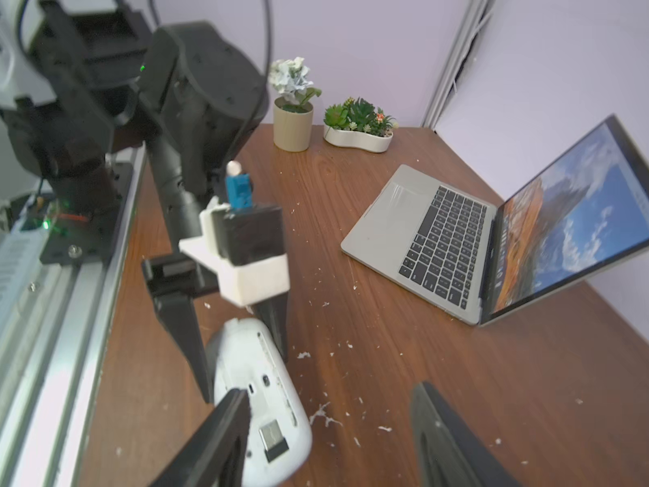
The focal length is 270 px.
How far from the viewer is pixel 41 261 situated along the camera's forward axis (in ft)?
1.074

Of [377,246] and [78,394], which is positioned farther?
[377,246]

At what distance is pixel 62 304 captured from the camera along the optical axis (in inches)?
12.03

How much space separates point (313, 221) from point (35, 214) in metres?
0.396

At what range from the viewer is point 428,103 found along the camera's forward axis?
81.8 cm

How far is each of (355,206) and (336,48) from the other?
404mm

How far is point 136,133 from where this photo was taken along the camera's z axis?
8.46 inches

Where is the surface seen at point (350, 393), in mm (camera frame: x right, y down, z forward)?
(27, 147, 285)

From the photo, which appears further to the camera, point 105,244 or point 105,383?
point 105,244

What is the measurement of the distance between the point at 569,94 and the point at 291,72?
0.524 m

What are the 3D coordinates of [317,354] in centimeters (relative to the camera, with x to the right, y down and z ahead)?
(-0.7, 11.7, 30.6)

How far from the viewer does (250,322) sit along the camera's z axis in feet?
0.758

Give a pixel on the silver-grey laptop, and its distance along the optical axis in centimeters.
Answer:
(425, 235), 46.2 centimeters

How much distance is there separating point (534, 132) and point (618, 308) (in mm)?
347

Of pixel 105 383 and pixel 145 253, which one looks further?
pixel 145 253

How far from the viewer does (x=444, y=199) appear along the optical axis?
0.546 meters

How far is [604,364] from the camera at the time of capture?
35.8cm

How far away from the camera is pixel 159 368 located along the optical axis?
273 millimetres

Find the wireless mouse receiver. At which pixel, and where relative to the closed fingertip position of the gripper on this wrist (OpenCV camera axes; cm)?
(276, 442), offset (-3.0, 6.9, 8.1)
